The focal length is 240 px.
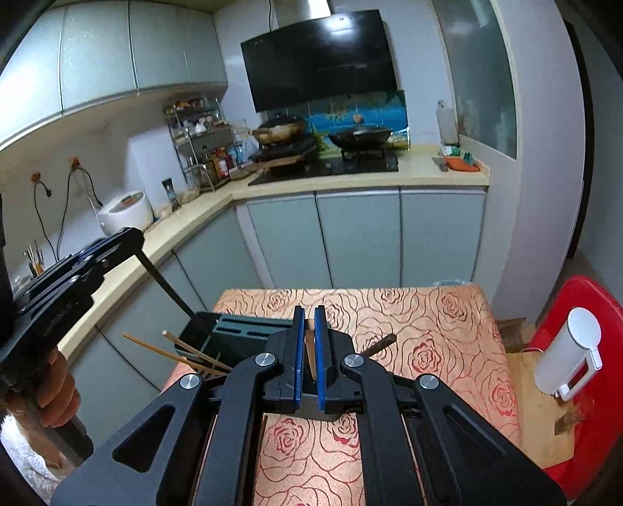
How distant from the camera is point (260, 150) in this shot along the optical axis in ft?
3.893

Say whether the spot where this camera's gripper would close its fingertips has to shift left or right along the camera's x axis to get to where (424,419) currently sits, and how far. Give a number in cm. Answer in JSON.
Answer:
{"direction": "right", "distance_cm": 3.2}

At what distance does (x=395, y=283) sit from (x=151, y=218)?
1270 millimetres

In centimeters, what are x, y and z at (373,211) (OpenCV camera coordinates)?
(27.1, -18.7, 97.6)

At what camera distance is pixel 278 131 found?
1.067 metres

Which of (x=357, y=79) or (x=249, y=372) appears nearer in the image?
(x=249, y=372)

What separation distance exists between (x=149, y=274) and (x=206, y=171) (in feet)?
2.431

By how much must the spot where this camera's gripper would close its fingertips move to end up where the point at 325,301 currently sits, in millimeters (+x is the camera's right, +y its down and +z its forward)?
(35, 65, 397)

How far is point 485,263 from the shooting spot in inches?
32.33

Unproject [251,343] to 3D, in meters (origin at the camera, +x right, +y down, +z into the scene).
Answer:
(-0.071, 0.108, 0.277)

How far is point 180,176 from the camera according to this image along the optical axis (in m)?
1.238

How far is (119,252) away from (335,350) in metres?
0.146

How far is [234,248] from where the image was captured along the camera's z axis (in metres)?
1.198

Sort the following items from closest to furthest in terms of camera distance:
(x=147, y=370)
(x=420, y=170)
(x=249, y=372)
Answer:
1. (x=249, y=372)
2. (x=147, y=370)
3. (x=420, y=170)

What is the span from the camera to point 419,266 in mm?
1053

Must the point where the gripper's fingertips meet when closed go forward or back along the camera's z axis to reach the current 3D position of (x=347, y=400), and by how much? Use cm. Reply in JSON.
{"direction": "back", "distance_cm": 6.5}

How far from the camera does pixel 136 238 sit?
142 mm

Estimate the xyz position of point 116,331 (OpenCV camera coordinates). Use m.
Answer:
(-0.623, 0.243, 0.561)

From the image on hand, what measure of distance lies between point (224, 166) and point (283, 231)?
628mm

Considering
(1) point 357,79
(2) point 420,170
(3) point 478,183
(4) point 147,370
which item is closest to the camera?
(4) point 147,370

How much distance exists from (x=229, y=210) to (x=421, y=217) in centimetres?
90.2

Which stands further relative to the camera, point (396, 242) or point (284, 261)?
point (284, 261)

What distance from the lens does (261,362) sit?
0.075 meters

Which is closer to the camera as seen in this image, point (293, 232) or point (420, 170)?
point (420, 170)

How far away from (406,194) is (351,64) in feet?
2.589

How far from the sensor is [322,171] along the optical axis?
1095 mm

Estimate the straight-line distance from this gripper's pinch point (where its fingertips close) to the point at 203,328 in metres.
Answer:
0.266
